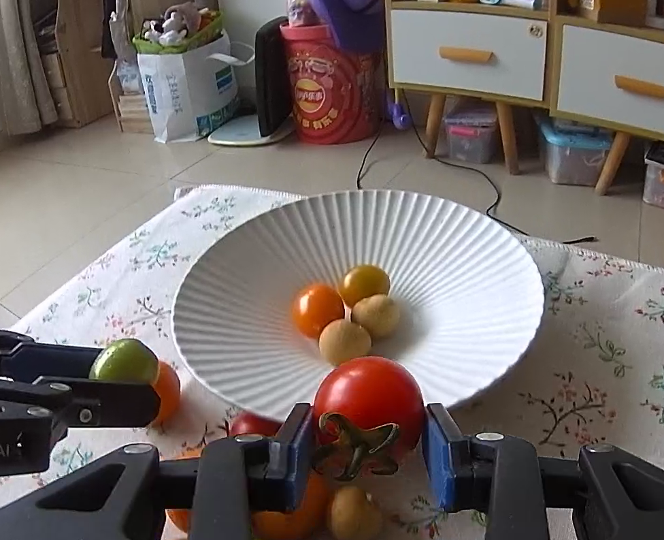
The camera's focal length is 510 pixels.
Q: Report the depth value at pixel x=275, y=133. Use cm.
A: 141.7 centimetres
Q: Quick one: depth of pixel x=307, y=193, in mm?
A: 1158 millimetres
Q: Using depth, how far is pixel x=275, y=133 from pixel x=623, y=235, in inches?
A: 37.9 inches
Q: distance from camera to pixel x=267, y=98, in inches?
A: 52.0 inches
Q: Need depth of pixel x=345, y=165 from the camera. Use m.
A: 1.246 metres
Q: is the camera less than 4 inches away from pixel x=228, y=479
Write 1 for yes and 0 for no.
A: 1
